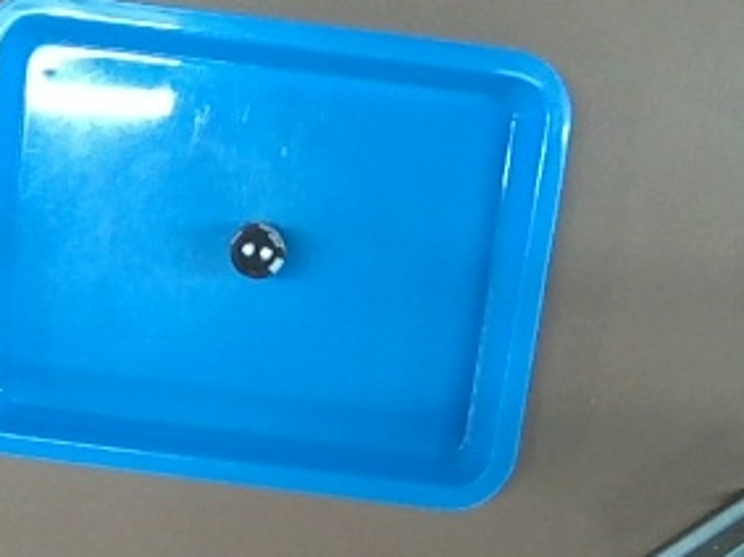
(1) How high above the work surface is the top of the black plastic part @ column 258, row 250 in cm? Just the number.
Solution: 5.2
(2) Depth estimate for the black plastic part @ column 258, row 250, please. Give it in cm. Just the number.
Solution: 55.1
